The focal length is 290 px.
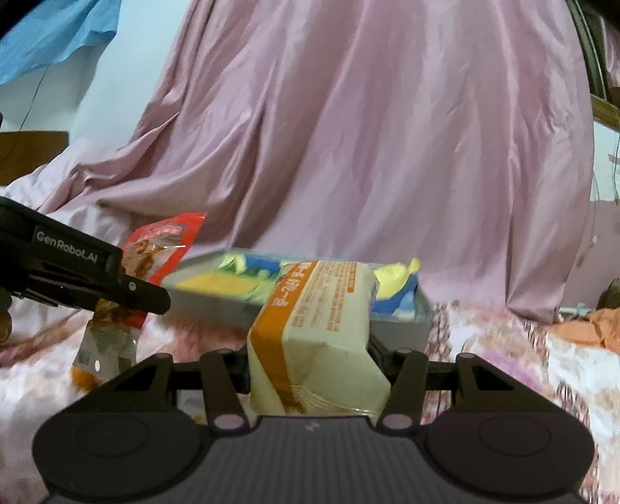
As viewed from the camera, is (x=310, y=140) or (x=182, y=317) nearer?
(x=182, y=317)

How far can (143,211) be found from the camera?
0.446 m

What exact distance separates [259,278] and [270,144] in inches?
10.02

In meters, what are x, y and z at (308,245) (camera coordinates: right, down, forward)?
(-0.013, -0.050, 0.620)

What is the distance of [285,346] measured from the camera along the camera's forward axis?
0.306ft

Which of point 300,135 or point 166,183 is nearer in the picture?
point 166,183

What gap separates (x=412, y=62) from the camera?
1.432 feet

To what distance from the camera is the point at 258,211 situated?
1.971ft

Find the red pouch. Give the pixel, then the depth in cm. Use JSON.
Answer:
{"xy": [155, 256], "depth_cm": 19.2}

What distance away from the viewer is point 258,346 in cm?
9.7

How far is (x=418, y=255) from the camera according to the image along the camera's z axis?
22.50 inches

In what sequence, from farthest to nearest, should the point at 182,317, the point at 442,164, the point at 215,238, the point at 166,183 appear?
1. the point at 215,238
2. the point at 442,164
3. the point at 166,183
4. the point at 182,317

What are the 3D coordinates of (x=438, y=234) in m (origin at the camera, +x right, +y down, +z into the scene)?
(0.255, -0.071, 0.550)

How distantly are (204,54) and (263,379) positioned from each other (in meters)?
0.692

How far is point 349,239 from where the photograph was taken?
586 mm

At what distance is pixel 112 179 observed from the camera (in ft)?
1.652

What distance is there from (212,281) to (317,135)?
39.6cm

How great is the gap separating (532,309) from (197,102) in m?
0.839

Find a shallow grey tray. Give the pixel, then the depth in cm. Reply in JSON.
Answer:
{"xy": [217, 306], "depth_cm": 27.7}
